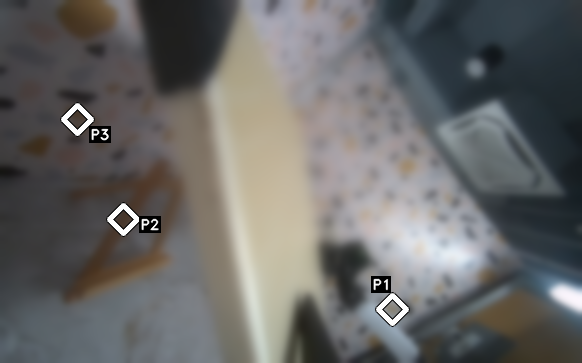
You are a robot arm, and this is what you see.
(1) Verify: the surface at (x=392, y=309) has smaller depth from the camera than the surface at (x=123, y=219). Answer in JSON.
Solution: {"estimate": false}
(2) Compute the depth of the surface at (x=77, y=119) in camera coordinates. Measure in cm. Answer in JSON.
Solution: {"estimate_cm": 38.2}
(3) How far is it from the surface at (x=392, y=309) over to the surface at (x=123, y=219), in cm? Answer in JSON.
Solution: {"estimate_cm": 90.2}
